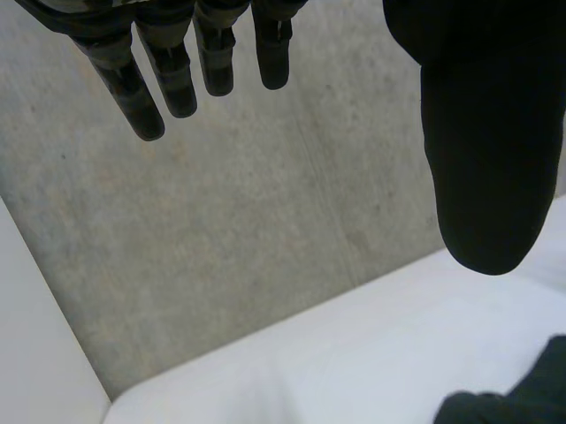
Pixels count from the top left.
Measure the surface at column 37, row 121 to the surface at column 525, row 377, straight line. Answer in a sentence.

They're about 83.1cm apart.

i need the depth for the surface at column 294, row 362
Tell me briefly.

59.5cm from the camera.

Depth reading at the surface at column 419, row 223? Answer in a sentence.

I'd say 78.5cm.

